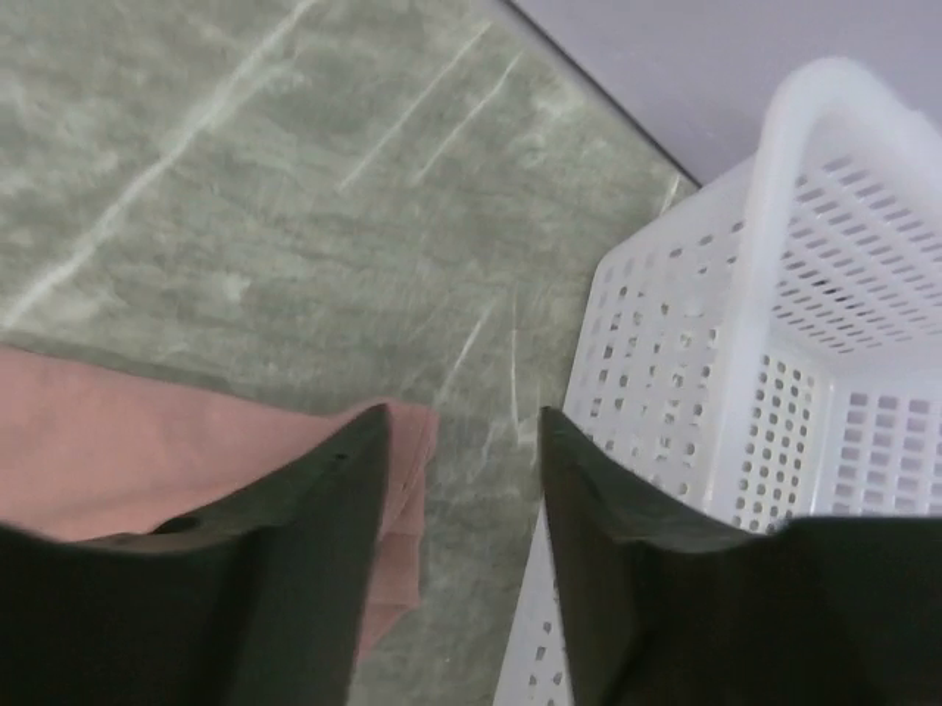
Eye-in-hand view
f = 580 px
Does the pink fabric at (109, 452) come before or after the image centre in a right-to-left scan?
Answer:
After
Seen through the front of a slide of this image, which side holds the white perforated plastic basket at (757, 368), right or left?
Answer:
Right
